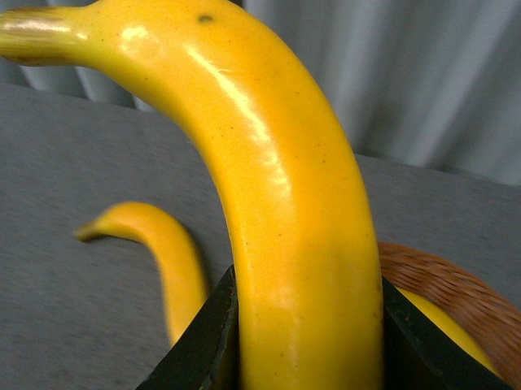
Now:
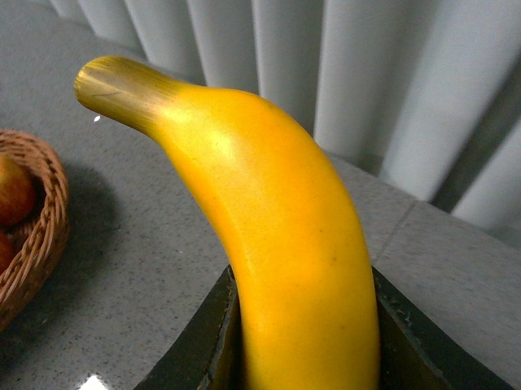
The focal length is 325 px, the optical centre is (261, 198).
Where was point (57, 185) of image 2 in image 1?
out of view
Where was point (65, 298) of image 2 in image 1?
out of view
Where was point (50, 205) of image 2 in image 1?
out of view
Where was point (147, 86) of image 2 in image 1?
moved
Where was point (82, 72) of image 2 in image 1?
moved
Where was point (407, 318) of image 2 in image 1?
on the gripper
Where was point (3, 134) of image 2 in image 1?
out of view
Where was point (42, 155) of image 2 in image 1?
out of view
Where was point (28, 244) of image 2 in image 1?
out of view
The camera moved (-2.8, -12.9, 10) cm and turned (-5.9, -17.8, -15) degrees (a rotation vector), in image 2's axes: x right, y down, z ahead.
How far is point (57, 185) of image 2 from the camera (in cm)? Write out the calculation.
Match in image 1: out of view, so can't triangulate
Depth ≈ 30.0 cm
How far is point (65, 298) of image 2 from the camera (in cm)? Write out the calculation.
Match in image 1: out of view, so can't triangulate
Depth ≈ 30.4 cm
